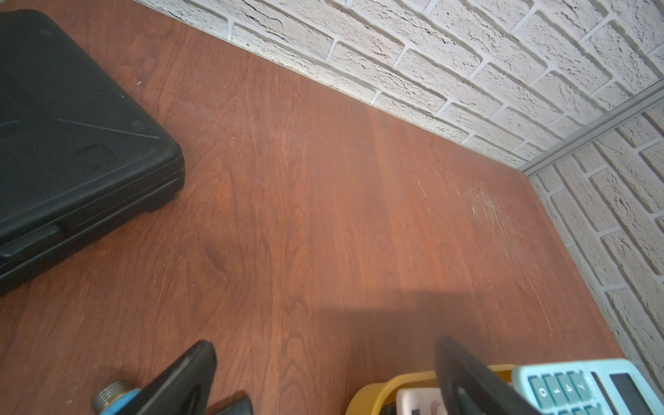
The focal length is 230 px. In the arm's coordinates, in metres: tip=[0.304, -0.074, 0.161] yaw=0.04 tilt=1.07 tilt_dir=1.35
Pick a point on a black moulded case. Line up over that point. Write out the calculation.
Black moulded case: at (71, 143)
Where the gripper would land: (253, 355)
Offset right in the image ≈ -0.166 m
Offset up in the image ≈ 0.127 m
Image right, in the arm's axes = (cos(yaw), sin(yaw)) = (cos(0.04), sin(0.04)) = (0.999, 0.040)
Image up, in the arm's axes = (-sin(yaw), cos(yaw)) = (-0.040, 0.999)
Move = offset right × image right + offset up × image up = -0.166 × (0.999, 0.040) + 0.127 × (-0.040, 0.999) = (-0.171, 0.120) m
Goal = tip + move = (0.304, -0.074) + (-0.171, 0.120) = (0.133, 0.046) m
Length of the move = √((-0.171)² + 0.120²) = 0.209 m
Lined up already (within 0.02 m)? 0.209 ≥ 0.02, so no
